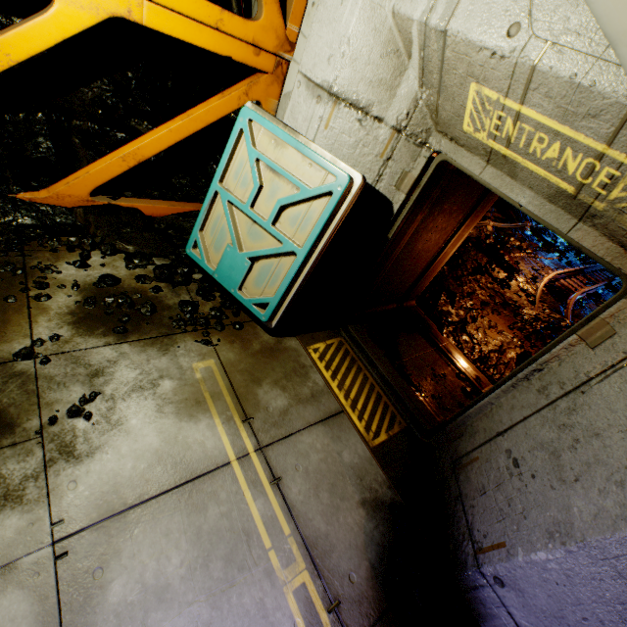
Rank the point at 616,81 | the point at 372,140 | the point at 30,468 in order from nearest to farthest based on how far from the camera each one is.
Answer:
the point at 616,81 → the point at 30,468 → the point at 372,140

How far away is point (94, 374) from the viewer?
2799 mm

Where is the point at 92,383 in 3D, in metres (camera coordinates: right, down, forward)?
(-1.93, 0.61, 2.74)

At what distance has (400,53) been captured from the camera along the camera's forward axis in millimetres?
2750

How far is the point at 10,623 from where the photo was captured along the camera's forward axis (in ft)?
5.63

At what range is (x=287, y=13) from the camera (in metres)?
3.73

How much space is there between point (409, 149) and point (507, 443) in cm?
285

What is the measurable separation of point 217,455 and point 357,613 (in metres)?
1.58

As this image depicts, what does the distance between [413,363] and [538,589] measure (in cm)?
259

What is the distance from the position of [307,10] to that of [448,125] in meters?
2.50

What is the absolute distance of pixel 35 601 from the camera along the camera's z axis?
1802 millimetres

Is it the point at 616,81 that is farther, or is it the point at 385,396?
the point at 385,396

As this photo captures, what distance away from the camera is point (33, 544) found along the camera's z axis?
195 centimetres

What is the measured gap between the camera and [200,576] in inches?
84.1

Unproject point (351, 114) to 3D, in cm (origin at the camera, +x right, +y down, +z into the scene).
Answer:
(37, -198, 311)

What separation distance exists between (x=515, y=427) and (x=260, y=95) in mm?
4791

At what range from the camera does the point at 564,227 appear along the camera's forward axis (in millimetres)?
2328

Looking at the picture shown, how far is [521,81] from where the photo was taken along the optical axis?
204 centimetres

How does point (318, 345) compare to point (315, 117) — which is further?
point (318, 345)

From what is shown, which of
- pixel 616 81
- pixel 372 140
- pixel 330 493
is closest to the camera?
pixel 616 81

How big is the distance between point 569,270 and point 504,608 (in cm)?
1131

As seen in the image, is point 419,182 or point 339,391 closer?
point 419,182

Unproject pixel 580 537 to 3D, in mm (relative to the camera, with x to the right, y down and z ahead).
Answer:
(1671, 1401, 1962)
